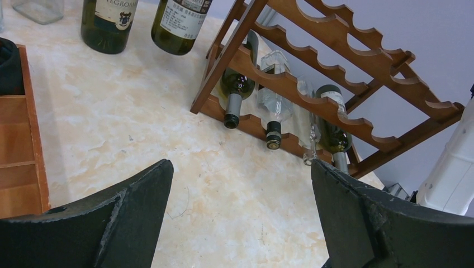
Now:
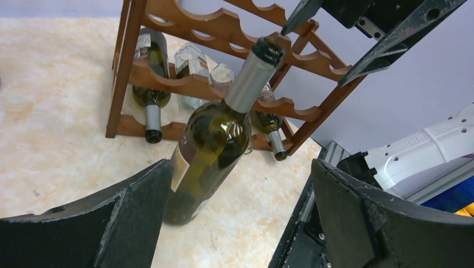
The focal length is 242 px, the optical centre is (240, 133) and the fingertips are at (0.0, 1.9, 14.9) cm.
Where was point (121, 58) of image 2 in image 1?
[230, 43]
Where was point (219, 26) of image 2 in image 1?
[327, 30]
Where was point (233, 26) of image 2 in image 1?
[341, 33]
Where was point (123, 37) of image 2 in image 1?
[233, 28]
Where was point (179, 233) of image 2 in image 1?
[235, 214]
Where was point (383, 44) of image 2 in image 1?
out of view
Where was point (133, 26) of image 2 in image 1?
[251, 17]
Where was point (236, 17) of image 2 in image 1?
[346, 25]
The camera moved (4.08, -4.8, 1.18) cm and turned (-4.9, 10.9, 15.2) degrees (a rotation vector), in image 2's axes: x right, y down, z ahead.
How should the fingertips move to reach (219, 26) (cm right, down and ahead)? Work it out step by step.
In image 1: (327, 30)
Lens distortion: small
Without the rotation = (327, 30) rotated by (4.9, -10.9, -15.2) degrees = (249, -4)
Shift in x = 249 - 219 = 30 px
Pixels from centre = 249 - 240 = 9 px
Depth = (focal length * move right - pixels from centre * move ahead) / shift = (242 * 4.08 - 9 * 1.18) / 30 = (987.36 - 10.62) / 30 = 976.74 / 30 = 32.6 cm
Right of the camera: about -2.9 cm
Down from the camera: about -14.5 cm
Offset = (right, down, depth) - fingertips = (-2.9, -14.5, 32.6) - (0.0, 1.9, 14.9) = (-2.9, -16.4, 17.7) cm
Would closing now pinch that exact spot? no
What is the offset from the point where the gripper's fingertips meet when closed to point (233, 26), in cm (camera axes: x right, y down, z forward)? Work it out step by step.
In image 1: (341, 33)
Lens distortion: small
Without the rotation = (341, 33) rotated by (4.9, -10.9, -15.2) degrees = (262, -4)
Shift in y = -4 - 26 = -30 px
Pixels from centre = -4 - 133 = -137 px
Depth = (focal length * move down - pixels from centre * move ahead) / shift = (242 * (-4.8) - (-137) * 1.18) / (-30) = (-1161.6 - (-161.66)) / (-30) = -999.94 / (-30) = 33.3 cm
Right of the camera: about -1.0 cm
Down from the camera: about -14.9 cm
Offset = (right, down, depth) - fingertips = (-1.0, -14.9, 33.3) - (0.0, 1.9, 14.9) = (-1.0, -16.8, 18.4) cm
Would closing now pinch that exact spot? no
